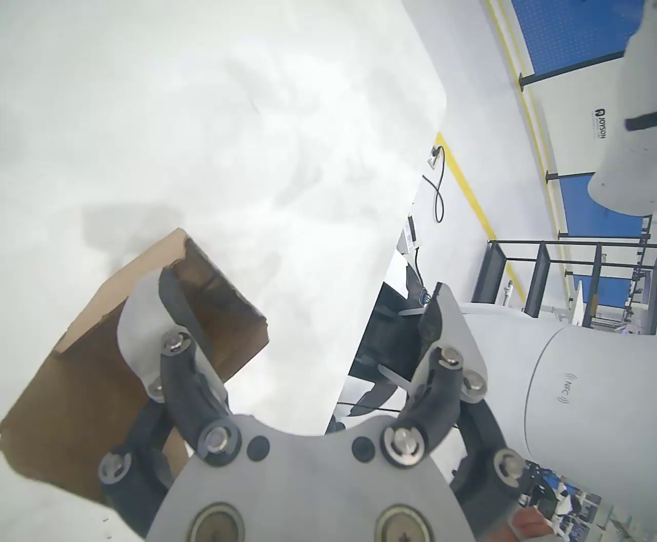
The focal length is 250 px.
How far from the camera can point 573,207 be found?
319.7 centimetres

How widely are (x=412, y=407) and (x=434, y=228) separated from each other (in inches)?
68.95

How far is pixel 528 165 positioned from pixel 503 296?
4.814 feet

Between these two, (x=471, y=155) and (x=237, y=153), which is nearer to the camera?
(x=237, y=153)

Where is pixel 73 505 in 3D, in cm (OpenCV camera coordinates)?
(-20.4, 19.5, 17.7)

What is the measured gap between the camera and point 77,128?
0.540 feet

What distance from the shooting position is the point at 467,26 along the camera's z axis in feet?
5.264

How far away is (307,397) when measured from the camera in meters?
0.338

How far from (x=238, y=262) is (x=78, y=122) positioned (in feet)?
0.535

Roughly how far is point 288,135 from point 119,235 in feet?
0.644

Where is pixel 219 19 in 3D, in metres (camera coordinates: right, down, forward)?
(-0.088, -0.240, 0.212)

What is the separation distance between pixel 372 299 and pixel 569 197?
4.486m

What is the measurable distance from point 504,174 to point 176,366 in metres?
2.927

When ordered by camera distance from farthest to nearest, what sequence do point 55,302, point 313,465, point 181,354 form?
1. point 55,302
2. point 181,354
3. point 313,465

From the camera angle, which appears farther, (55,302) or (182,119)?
(182,119)

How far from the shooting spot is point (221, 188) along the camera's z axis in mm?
235

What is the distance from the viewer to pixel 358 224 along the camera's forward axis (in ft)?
1.178

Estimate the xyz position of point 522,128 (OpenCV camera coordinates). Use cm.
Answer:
(211.0, -149.1, 233.2)

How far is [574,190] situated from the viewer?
3001 millimetres

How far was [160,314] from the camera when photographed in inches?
3.38

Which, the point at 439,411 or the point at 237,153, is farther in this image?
the point at 237,153

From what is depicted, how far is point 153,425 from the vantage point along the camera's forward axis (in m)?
0.075

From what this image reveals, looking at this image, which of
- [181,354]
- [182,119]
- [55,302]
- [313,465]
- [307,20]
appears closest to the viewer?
[313,465]
